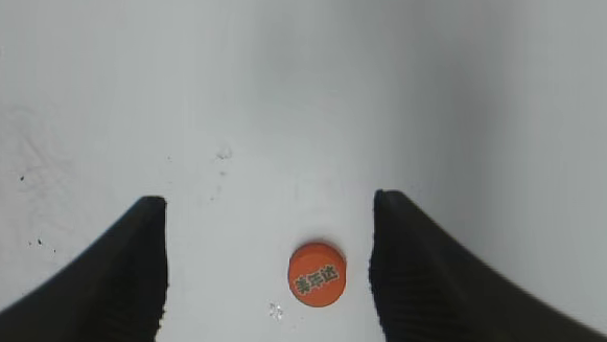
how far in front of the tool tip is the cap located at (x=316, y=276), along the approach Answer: around 0.100m
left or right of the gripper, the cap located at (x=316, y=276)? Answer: right
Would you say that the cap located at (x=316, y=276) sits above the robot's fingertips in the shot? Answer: no
